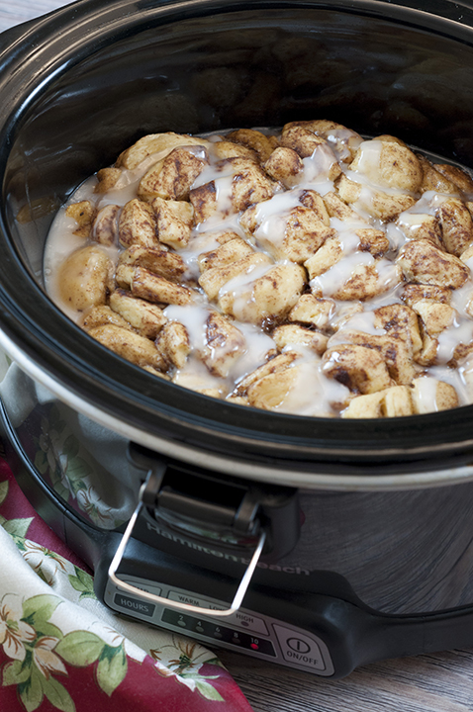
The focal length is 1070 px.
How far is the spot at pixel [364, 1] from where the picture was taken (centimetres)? About 64.3 cm
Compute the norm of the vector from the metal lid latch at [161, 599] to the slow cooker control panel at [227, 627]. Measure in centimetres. About 7.3 cm
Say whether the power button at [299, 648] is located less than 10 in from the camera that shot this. Nope
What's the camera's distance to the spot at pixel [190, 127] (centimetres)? About 71.2 cm
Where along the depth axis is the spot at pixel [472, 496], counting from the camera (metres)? About 0.478 m
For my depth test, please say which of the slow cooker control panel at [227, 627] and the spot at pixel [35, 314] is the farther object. The slow cooker control panel at [227, 627]
